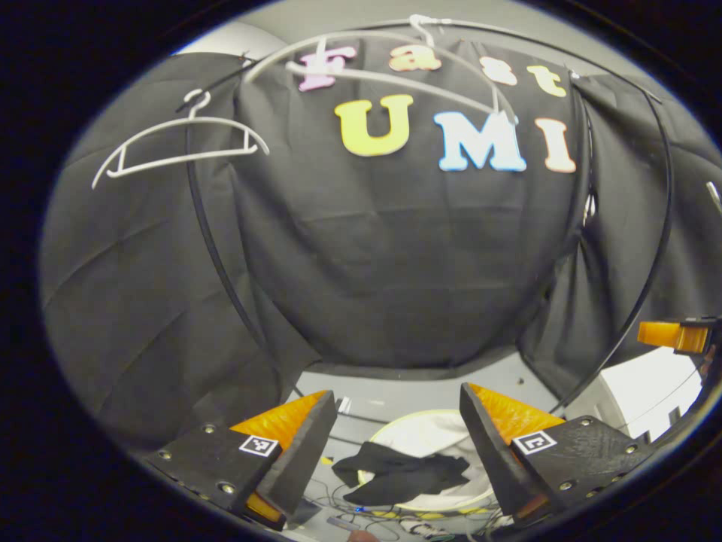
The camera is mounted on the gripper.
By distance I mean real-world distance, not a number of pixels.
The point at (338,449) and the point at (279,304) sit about 86 cm from each other.
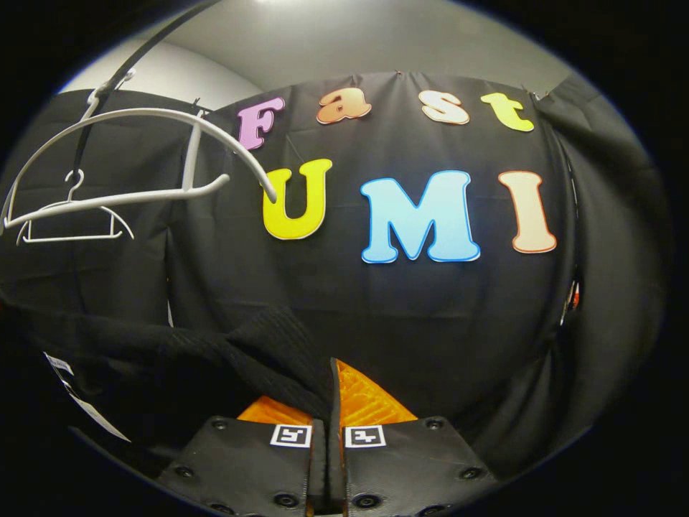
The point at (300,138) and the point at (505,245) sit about 80 cm from each other.
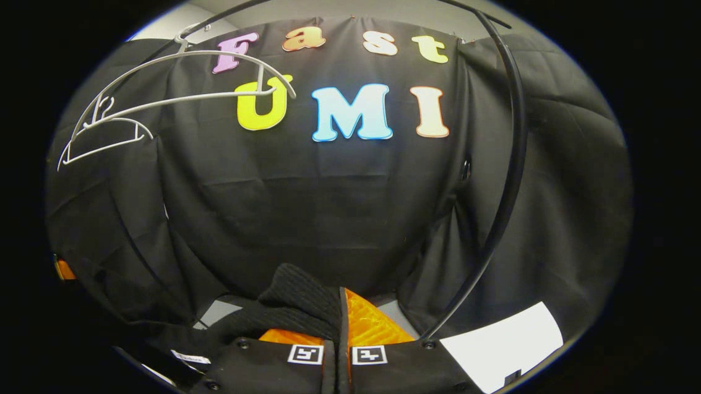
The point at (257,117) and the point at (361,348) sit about 96 cm from each other.
